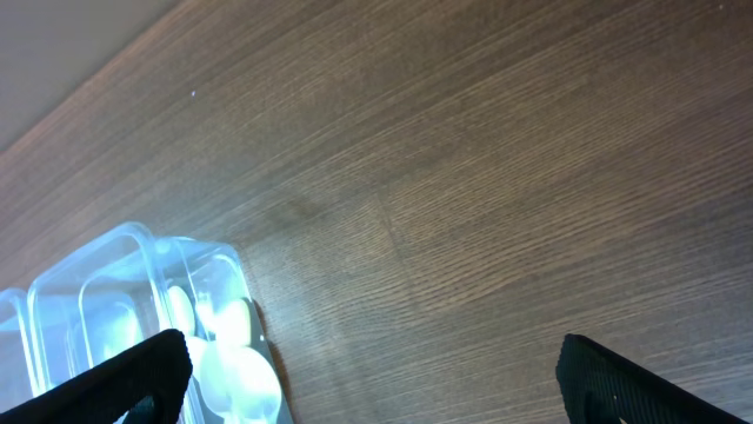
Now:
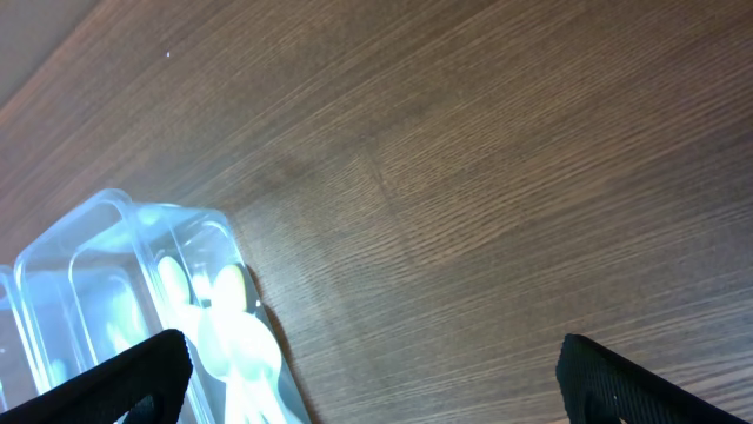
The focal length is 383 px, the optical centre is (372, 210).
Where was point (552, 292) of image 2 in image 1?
[552, 346]
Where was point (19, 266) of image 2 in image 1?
[33, 291]
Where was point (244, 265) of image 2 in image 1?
[250, 300]
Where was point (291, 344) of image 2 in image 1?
[291, 382]
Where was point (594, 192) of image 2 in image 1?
[594, 251]
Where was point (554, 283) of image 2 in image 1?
[555, 337]
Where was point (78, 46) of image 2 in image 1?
[108, 79]
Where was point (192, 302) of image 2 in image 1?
[196, 333]
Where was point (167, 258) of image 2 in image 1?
[176, 288]
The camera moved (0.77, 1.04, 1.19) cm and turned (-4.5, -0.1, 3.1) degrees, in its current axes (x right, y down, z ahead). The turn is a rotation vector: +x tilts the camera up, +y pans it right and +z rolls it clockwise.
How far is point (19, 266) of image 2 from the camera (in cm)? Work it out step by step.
Match in image 1: (33, 291)
Lens distortion: small
Corrected for the turn = (33, 291) rotated by (4.5, 0.1, -3.1) degrees = (43, 278)
Parallax in x = 43 - 19 = 24 px
Pixels from centre = 43 - 372 = -329 px
Depth = (focal length * move right - pixels from centre * move ahead) / parallax = (383 * 0.77 - (-329) * 1.19) / 24 = (294.91 - (-391.51)) / 24 = 686.42 / 24 = 28.6 cm
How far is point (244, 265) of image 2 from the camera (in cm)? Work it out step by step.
Match in image 1: (250, 300)
Lens distortion: small
Corrected for the turn = (250, 300) rotated by (4.5, 0.1, -3.1) degrees = (257, 275)
Parallax in x = 257 - 244 = 13 px
Pixels from centre = 257 - 372 = -115 px
Depth = (focal length * move right - pixels from centre * move ahead) / parallax = (383 * 0.77 - (-115) * 1.19) / 13 = (294.91 - (-136.85)) / 13 = 431.76 / 13 = 33.2 cm
